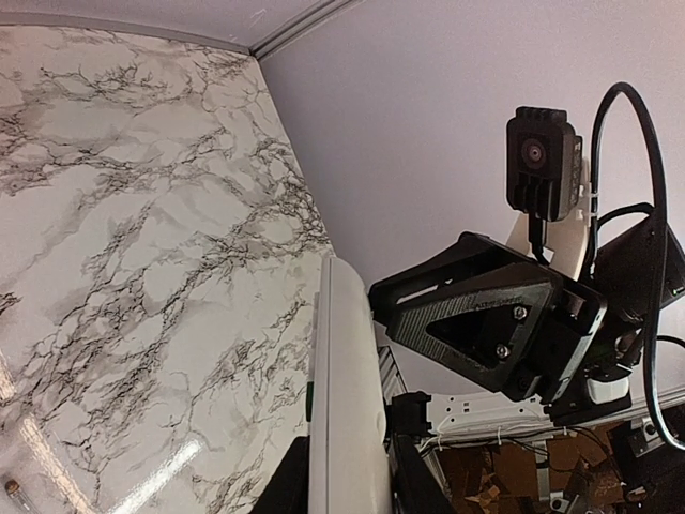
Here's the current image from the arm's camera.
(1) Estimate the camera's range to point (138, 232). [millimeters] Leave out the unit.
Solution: 364
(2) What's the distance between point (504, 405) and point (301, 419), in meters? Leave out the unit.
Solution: 0.307
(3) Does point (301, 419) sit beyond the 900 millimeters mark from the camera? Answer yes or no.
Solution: No
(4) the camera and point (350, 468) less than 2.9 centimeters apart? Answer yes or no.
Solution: No
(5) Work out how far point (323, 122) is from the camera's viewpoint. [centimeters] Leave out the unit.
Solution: 70.2
